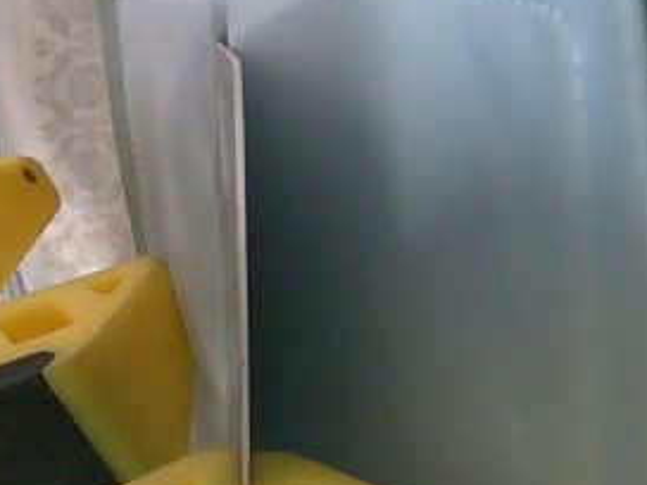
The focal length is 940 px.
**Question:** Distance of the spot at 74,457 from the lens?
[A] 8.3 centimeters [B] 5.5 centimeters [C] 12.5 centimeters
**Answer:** [C] 12.5 centimeters

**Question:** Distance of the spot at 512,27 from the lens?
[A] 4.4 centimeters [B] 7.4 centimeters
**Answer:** [B] 7.4 centimeters

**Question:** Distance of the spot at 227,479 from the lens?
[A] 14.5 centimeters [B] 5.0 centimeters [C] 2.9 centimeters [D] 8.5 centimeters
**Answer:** [D] 8.5 centimeters

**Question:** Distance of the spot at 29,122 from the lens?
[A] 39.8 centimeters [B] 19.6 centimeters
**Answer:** [A] 39.8 centimeters

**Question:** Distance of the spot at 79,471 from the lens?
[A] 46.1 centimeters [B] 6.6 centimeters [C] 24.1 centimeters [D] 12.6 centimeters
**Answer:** [D] 12.6 centimeters

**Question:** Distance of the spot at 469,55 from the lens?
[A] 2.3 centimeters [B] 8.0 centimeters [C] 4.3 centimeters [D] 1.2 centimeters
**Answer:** [B] 8.0 centimeters

